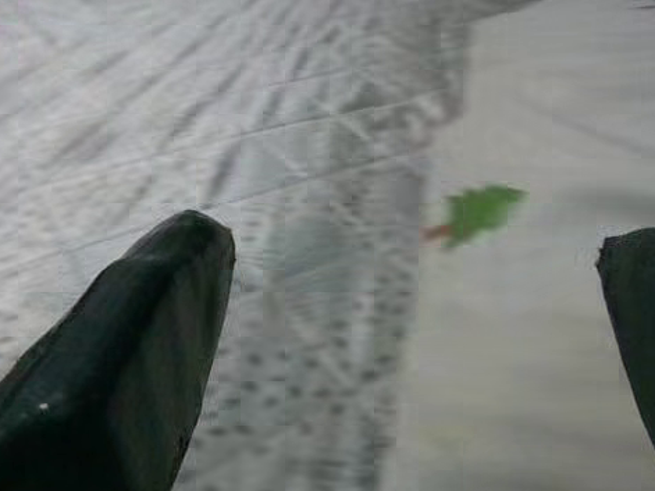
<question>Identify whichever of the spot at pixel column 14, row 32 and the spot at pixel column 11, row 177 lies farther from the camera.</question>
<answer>spot at pixel column 14, row 32</answer>
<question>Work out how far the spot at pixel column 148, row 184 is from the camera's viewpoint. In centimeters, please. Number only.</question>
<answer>50.0</answer>
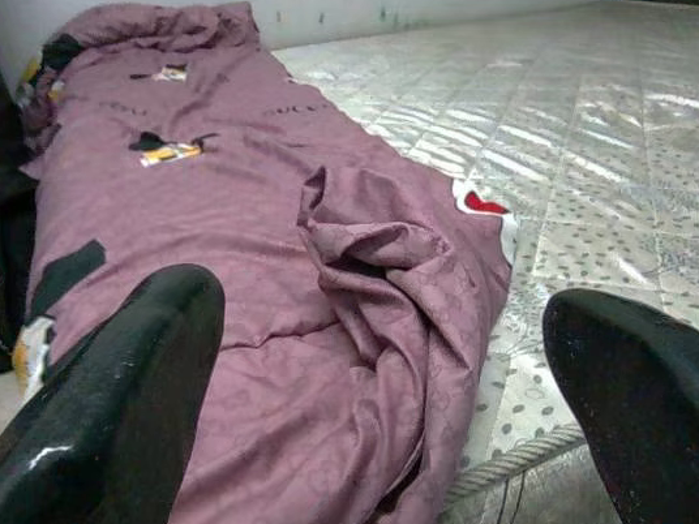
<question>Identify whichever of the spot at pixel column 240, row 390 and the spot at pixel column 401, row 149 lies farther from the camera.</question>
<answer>spot at pixel column 401, row 149</answer>
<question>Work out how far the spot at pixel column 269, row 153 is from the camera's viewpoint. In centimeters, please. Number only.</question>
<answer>69.1</answer>
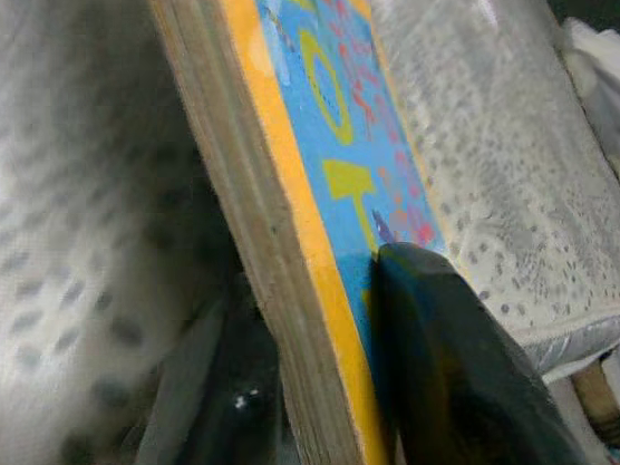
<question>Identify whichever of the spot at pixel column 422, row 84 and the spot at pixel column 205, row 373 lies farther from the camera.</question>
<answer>spot at pixel column 422, row 84</answer>
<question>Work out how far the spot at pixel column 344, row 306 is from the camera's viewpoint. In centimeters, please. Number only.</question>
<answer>7.5</answer>
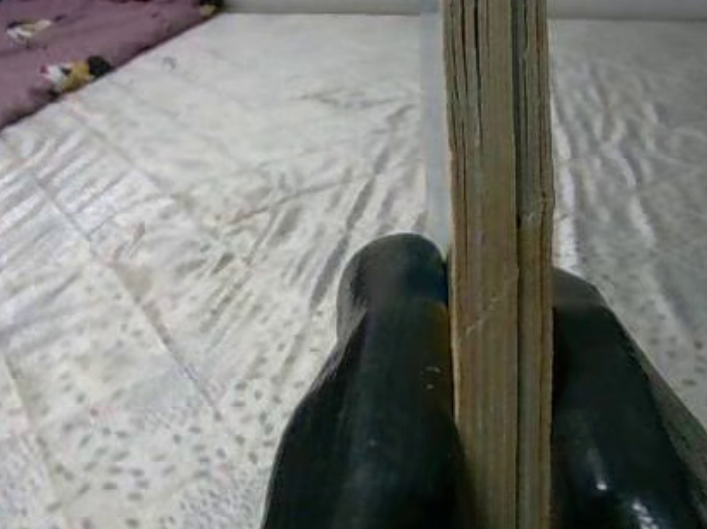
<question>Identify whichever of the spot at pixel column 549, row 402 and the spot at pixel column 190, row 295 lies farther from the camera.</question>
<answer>spot at pixel column 190, row 295</answer>
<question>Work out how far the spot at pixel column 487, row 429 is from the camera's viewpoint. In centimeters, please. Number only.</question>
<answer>6.3</answer>
